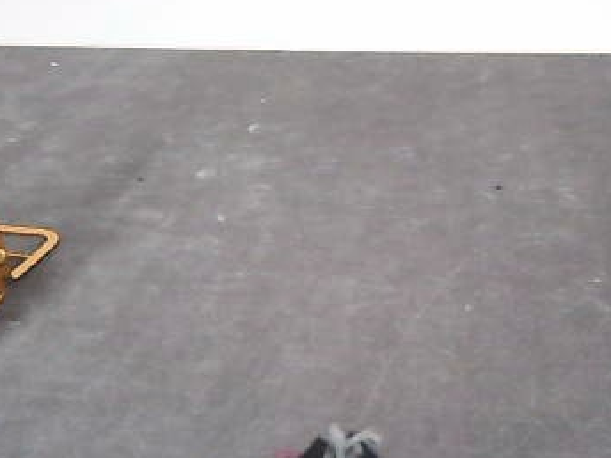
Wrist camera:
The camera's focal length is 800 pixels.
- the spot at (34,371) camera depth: 14 in
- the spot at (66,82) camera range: 27 in
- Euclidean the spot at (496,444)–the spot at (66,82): 20 in
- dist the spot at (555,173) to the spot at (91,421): 13 in
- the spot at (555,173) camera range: 20 in
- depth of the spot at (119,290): 16 in
